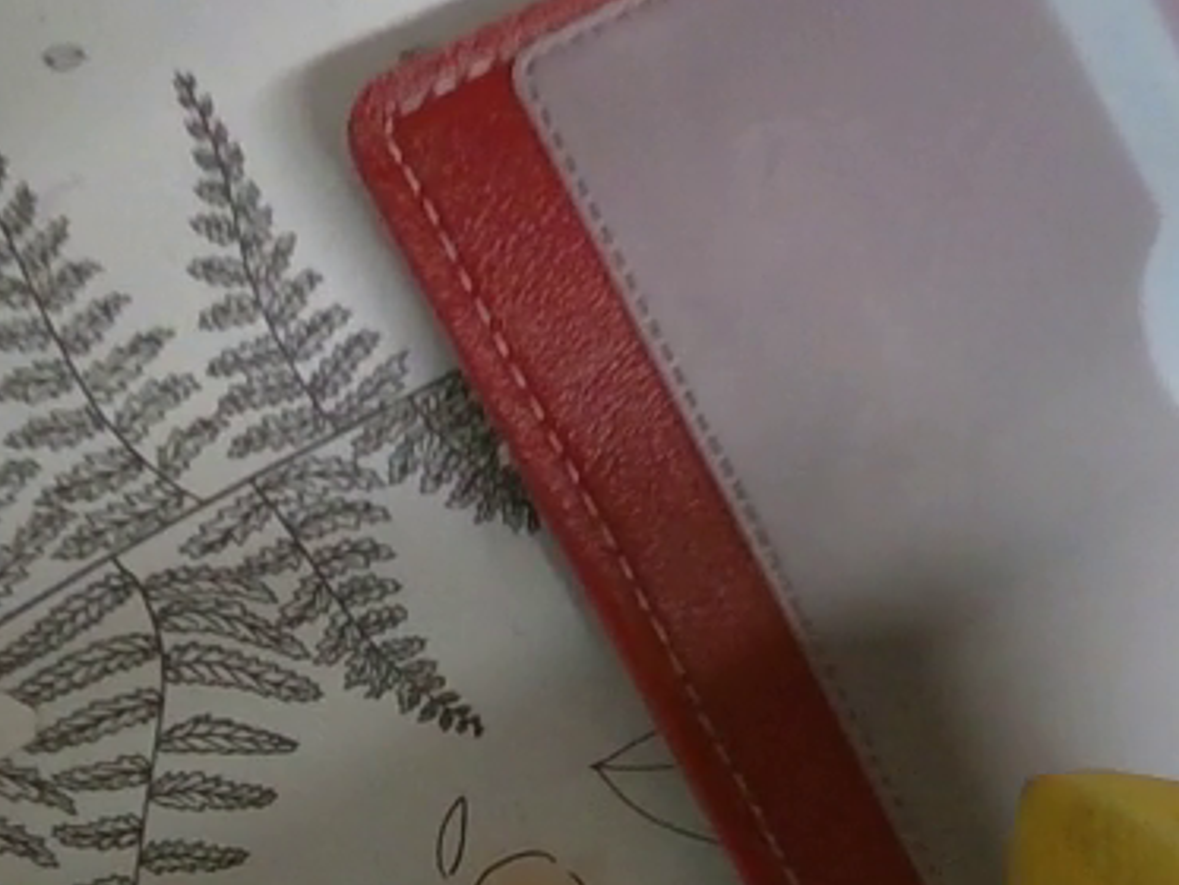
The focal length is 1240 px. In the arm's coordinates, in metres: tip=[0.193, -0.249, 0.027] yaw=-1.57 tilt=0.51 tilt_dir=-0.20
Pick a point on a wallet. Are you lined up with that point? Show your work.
Wallet: pixel (940, 267)
Where the gripper would land: (474, 772)
Offset right in the image ≈ 0.040 m
Offset up in the image ≈ 0.043 m
Image right, in the arm's axes = (cos(yaw), sin(yaw)) = (cos(-1.57), sin(-1.57)) = (0.001, -1.000)
Image up, in the arm's axes = (-sin(yaw), cos(yaw)) = (1.000, 0.001)
Move = offset right × image right + offset up × image up = 0.040 × (0.001, -1.000) + 0.043 × (1.000, 0.001) = (0.043, -0.040) m
New position = tip + move = (0.193, -0.249) + (0.043, -0.040) = (0.236, -0.289) m
Length of the move = √(0.043² + (-0.040)²) = 0.059 m
Lined up (within 0.02 m)? 0.059 ≥ 0.02, so no
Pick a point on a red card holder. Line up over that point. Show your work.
Red card holder: pixel (482, 197)
Where the gripper would land: (474, 772)
Offset right in the image ≈ 0.001 m
Offset up in the image ≈ 0.049 m
Image right, in the arm's axes = (cos(yaw), sin(yaw)) = (cos(-1.57), sin(-1.57)) = (0.001, -1.000)
Image up, in the arm's axes = (-sin(yaw), cos(yaw)) = (1.000, 0.001)
Move = offset right × image right + offset up × image up = 0.001 × (0.001, -1.000) + 0.049 × (1.000, 0.001) = (0.049, -0.001) m
New position = tip + move = (0.193, -0.249) + (0.049, -0.001) = (0.242, -0.250) m
Length of the move = √(0.049² + (-0.001)²) = 0.049 m
Lined up before the move (within 0.02 m)? 0.049 ≥ 0.02, so no
